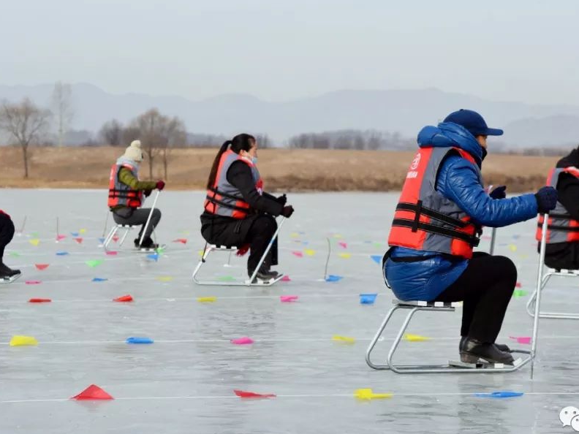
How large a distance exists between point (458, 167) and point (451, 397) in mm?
1406

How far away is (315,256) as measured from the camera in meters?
16.6

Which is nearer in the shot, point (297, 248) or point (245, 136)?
point (245, 136)

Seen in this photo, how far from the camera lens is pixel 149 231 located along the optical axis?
56.2 ft

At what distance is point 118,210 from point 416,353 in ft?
31.7

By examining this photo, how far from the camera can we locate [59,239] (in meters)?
19.6

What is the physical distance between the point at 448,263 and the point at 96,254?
1029cm

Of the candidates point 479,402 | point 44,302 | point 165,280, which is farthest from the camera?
point 165,280

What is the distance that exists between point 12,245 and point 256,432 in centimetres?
1342

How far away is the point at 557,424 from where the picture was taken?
571cm

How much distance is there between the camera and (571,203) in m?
9.93

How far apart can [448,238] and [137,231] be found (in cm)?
1565

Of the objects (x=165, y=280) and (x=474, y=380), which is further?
(x=165, y=280)

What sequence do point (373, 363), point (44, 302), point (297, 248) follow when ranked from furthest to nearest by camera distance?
1. point (297, 248)
2. point (44, 302)
3. point (373, 363)

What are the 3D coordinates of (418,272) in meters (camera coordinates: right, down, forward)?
(0.78, 0.33, 7.01)

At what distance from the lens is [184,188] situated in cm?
6400

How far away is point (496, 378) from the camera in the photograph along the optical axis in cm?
704

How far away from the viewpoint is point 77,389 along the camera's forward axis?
653 cm

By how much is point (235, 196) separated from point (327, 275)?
1.90m

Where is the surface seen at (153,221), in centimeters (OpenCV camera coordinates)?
(-200, 7, 1706)

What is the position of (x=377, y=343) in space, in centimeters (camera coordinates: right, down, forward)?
(65, 93, 852)

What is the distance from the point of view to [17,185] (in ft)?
234
